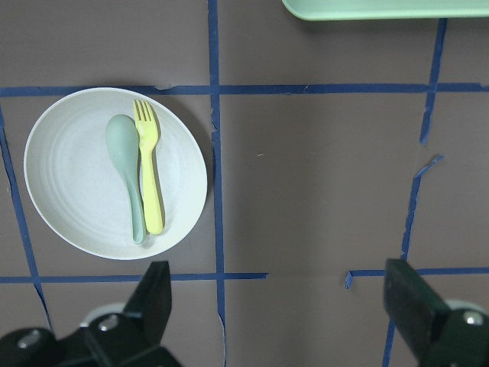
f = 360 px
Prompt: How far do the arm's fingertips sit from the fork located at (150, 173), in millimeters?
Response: Looks like 284 mm.

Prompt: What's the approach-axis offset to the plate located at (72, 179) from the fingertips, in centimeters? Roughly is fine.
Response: I'd say 26 cm.

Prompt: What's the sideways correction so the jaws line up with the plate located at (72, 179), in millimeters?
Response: Estimate: 227 mm left.

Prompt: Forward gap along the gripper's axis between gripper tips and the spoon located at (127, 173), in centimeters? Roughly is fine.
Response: 25 cm ahead.

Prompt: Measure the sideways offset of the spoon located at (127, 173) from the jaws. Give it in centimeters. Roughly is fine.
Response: Estimate: 16 cm left.

